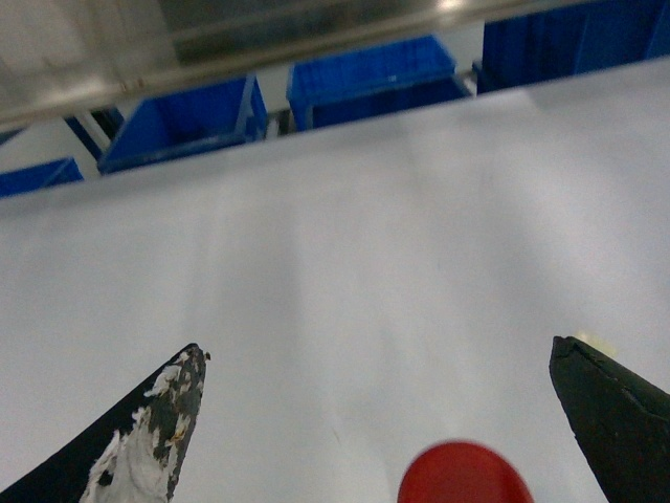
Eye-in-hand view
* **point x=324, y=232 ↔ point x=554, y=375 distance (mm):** 228
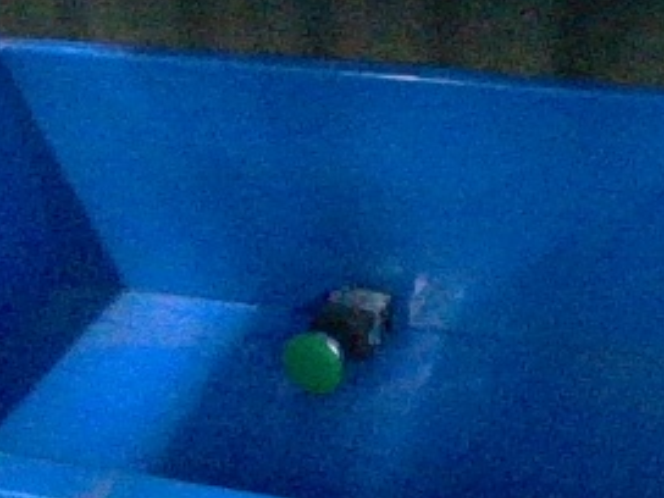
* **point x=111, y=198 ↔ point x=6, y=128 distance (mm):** 72
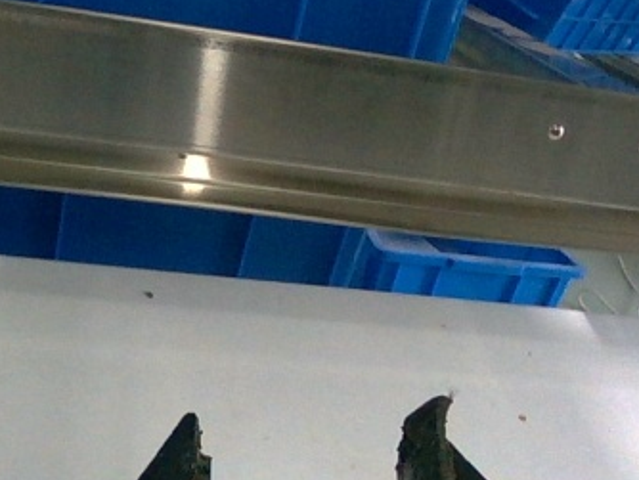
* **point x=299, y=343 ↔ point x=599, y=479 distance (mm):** 189
